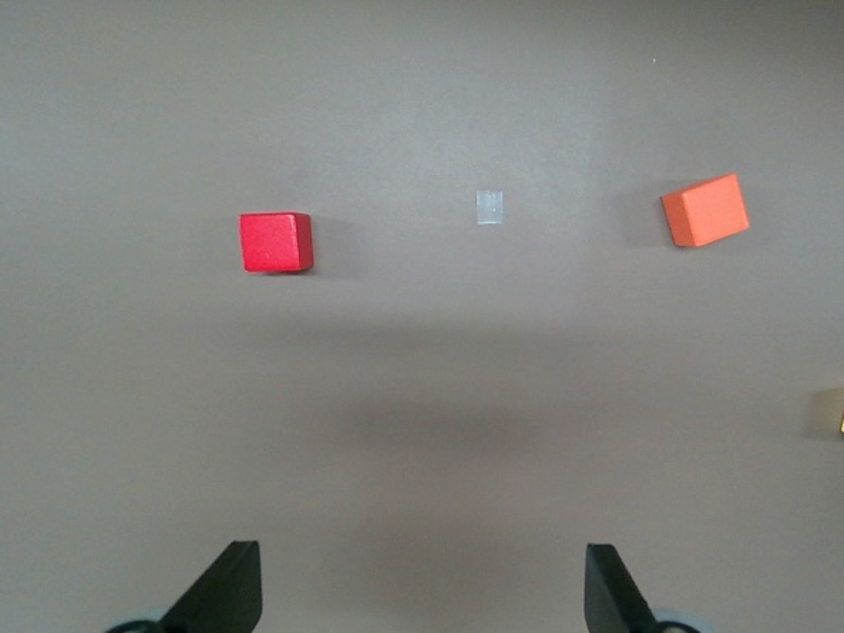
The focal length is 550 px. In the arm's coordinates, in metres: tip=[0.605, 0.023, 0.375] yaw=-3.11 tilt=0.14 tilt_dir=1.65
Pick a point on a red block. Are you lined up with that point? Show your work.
Red block: pixel (706, 212)
Going straight down, the gripper lands at: (446, 324)
Gap right in the picture ≈ 0.228 m
Gap up in the picture ≈ 0.101 m
Picture right, in the arm's axes = (cos(yaw), sin(yaw)) = (cos(-3.11), sin(-3.11)) = (-1.000, -0.032)
Picture up, in the arm's axes = (-sin(yaw), cos(yaw)) = (0.032, -1.000)
Move = gap right × picture right + gap up × picture up = 0.228 × (-1.000, -0.032) + 0.101 × (0.032, -1.000) = (-0.225, -0.108) m
Target = tip + move = (0.605, 0.023) + (-0.225, -0.108) = (0.380, -0.085) m
Length of the move = √((-0.225)² + (-0.108)²) = 0.250 m
Lined up (within 0.02 m)? 0.250 ≥ 0.02, so no
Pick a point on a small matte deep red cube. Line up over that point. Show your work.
Small matte deep red cube: pixel (276, 241)
Going straight down, the gripper lands at: (446, 324)
Gap right in the picture ≈ -0.142 m
Gap up in the picture ≈ 0.085 m
Picture right, in the arm's axes = (cos(yaw), sin(yaw)) = (cos(-3.11), sin(-3.11)) = (-1.000, -0.032)
Picture up, in the arm's axes = (-sin(yaw), cos(yaw)) = (0.032, -1.000)
Move = gap right × picture right + gap up × picture up = -0.142 × (-1.000, -0.032) + 0.085 × (0.032, -1.000) = (0.145, -0.080) m
Target = tip + move = (0.605, 0.023) + (0.145, -0.080) = (0.750, -0.057) m
Length of the move = √(0.145² + (-0.080)²) = 0.166 m
Already lined up (within 0.02 m)? 0.166 ≥ 0.02, so no
